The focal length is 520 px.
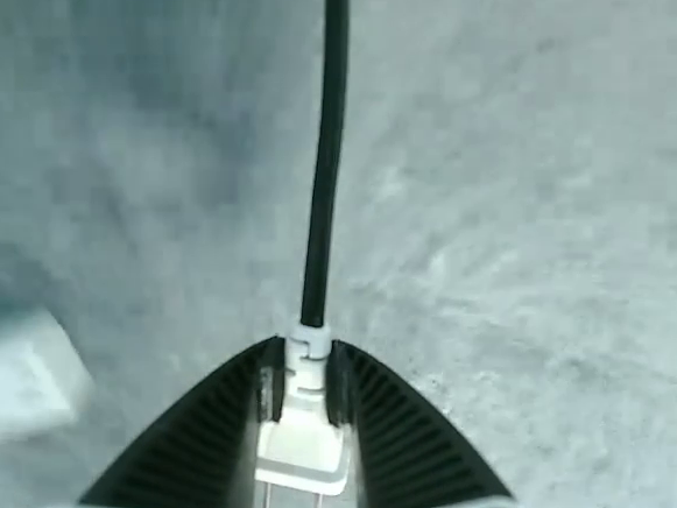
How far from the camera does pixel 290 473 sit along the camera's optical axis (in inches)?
5.43

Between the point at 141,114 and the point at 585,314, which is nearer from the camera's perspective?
the point at 141,114

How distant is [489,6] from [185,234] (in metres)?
0.117

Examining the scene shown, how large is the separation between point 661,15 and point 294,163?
0.380 ft

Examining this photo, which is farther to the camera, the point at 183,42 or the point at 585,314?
the point at 585,314

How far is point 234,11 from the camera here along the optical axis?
0.490 feet

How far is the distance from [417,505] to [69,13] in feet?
0.506

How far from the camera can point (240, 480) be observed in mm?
92

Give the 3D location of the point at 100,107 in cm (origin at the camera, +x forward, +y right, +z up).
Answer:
(16.0, -7.2, 4.4)

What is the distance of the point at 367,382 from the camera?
0.374 feet

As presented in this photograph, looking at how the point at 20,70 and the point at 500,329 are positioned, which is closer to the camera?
the point at 20,70

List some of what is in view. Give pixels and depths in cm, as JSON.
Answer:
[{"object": "blurred white block", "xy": [15, 379], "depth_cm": 18.4}, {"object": "white two-prong plug", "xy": [300, 442], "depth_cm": 13.5}]

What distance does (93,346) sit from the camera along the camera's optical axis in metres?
0.195

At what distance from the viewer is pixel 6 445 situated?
8.39 inches

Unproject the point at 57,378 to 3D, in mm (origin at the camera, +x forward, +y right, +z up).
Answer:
(185, -98, -43)

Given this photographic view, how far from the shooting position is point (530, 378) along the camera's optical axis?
200mm

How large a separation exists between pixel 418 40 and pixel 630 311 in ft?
0.403

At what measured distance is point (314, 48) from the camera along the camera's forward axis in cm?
15.4
